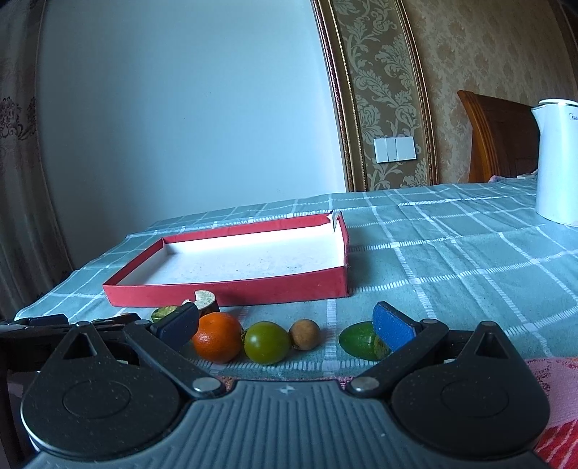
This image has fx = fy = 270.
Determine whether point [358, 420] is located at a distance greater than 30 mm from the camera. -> Yes
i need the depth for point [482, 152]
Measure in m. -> Close to 0.886 m.
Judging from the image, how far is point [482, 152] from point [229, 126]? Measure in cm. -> About 104.2 cm, straight-line.
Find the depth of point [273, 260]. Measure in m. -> 0.380 m from the camera.
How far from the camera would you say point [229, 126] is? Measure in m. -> Depth: 0.896 m.
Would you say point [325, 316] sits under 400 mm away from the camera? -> Yes
